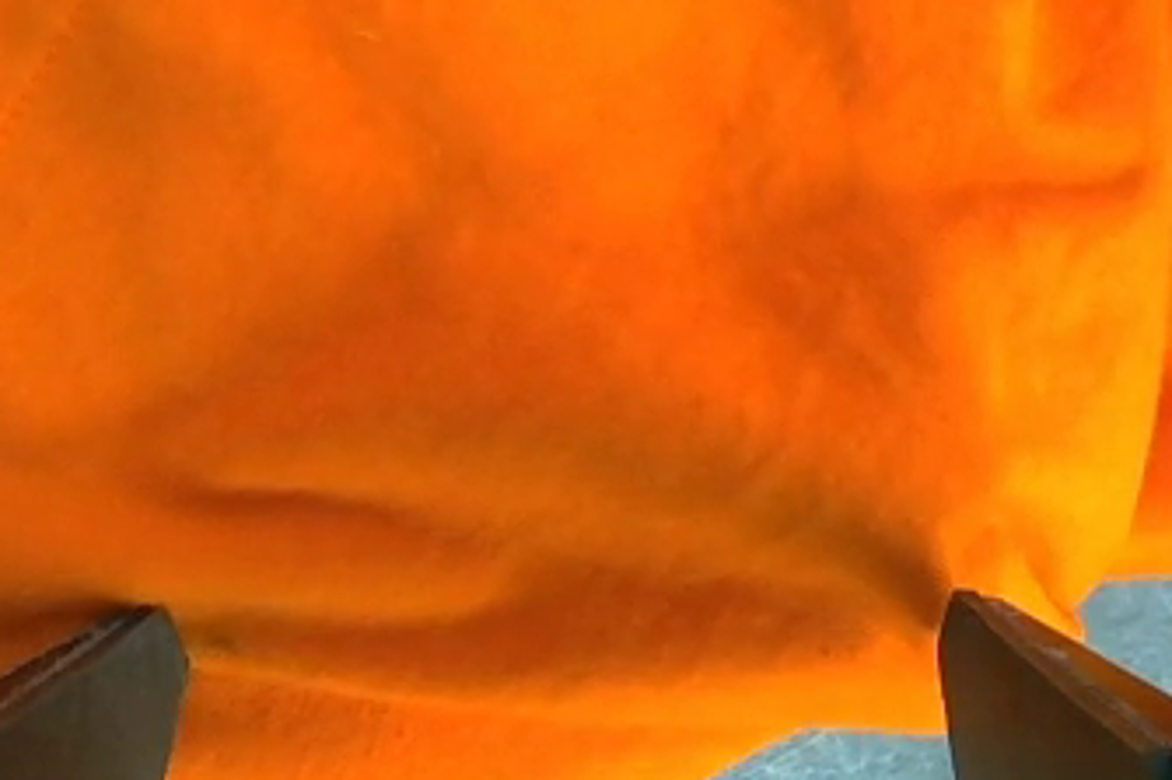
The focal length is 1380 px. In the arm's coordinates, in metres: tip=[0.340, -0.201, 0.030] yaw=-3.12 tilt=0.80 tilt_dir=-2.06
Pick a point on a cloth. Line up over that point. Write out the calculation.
Cloth: pixel (530, 173)
Spot straight below the gripper: (511, 615)
Offset right in the image ≈ 0.003 m
Offset up in the image ≈ 0.050 m
Image right, in the arm's axes = (cos(yaw), sin(yaw)) = (cos(-3.12), sin(-3.12)) = (-1.000, -0.022)
Image up, in the arm's axes = (-sin(yaw), cos(yaw)) = (0.022, -1.000)
Move = offset right × image right + offset up × image up = 0.003 × (-1.000, -0.022) + 0.050 × (0.022, -1.000) = (-0.002, -0.050) m
Goal = tip + move = (0.340, -0.201) + (-0.002, -0.050) = (0.338, -0.251) m
Length of the move = √((-0.002)² + (-0.050)²) = 0.050 m
Lined up before the move (within 0.02 m)? 0.050 ≥ 0.02, so no
